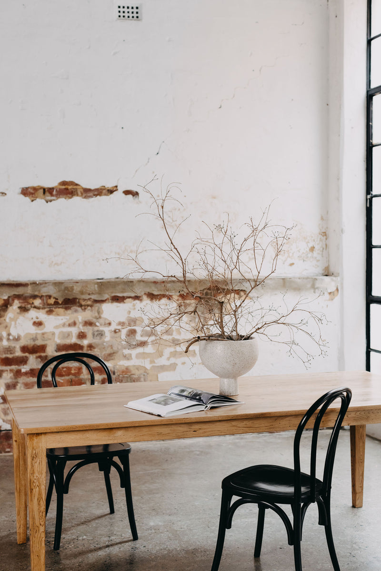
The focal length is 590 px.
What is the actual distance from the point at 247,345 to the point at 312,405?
0.42 metres

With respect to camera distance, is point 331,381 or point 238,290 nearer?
point 331,381

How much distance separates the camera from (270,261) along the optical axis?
189 inches

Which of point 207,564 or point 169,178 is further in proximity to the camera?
point 169,178

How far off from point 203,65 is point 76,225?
5.24 ft

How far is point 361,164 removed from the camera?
15.9ft

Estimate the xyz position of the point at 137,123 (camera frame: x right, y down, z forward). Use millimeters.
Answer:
(-406, -1238, 4500)

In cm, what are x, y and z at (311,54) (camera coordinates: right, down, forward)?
(100, -190, 484)

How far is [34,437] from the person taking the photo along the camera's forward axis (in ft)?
7.44

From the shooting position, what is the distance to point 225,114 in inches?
183

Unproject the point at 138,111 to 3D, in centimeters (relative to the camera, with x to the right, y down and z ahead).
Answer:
(-40, -133, 450)

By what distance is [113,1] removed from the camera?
4406 mm

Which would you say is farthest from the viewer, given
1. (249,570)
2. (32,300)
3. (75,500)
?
(32,300)

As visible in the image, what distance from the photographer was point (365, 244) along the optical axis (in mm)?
4867

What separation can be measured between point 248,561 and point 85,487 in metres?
1.28

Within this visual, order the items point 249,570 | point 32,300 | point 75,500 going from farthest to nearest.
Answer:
point 32,300, point 75,500, point 249,570

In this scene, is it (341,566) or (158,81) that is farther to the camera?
(158,81)

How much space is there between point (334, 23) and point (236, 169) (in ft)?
4.79

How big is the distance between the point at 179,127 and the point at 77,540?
9.93 ft

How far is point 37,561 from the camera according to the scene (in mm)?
2281

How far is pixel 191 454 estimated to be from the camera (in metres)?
4.27

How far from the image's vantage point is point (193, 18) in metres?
4.56

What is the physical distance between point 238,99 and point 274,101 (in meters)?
0.31
